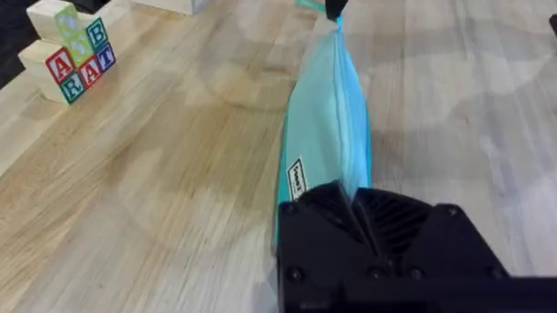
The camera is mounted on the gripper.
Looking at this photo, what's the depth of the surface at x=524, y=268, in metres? 0.281 metres
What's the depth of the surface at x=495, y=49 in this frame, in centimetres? 49.5 centimetres
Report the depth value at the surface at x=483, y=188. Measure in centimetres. 33.1 centimetres
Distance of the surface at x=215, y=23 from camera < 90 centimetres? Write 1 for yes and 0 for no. 1
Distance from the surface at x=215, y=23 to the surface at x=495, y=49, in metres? 0.415 metres
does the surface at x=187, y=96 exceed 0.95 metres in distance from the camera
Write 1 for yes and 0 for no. 0
